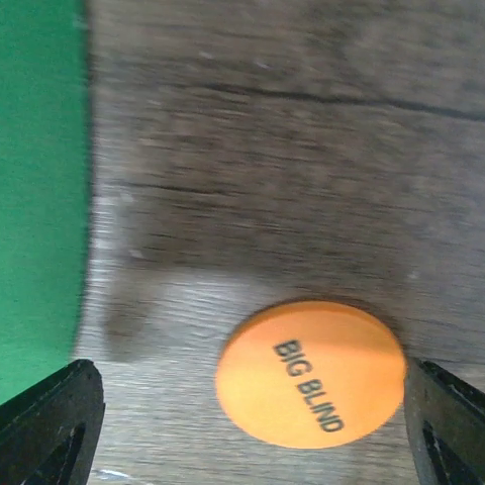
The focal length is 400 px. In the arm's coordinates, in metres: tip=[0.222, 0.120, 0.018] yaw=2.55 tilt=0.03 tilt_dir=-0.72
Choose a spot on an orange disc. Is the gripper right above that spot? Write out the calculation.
Orange disc: at (311, 373)
Where the gripper would land: (254, 370)
Gap right in the image ≈ 0.014 m
Gap up in the image ≈ -0.001 m
Image right, in the arm's axes = (cos(yaw), sin(yaw)) = (cos(2.55), sin(2.55)) = (-0.830, 0.558)
Image up, in the arm's axes = (-sin(yaw), cos(yaw)) = (-0.558, -0.830)
Move = gap right * image right + gap up * image up = 0.014 * (-0.830, 0.558) + (-0.001) * (-0.558, -0.830) = (-0.011, 0.009) m
Goal = tip + move = (0.222, 0.120) + (-0.011, 0.009) = (0.211, 0.129) m
Length of the move = sqrt((-0.011)^2 + 0.009^2) = 0.014 m
Lined up (within 0.02 m)? 0.014 < 0.02, so yes
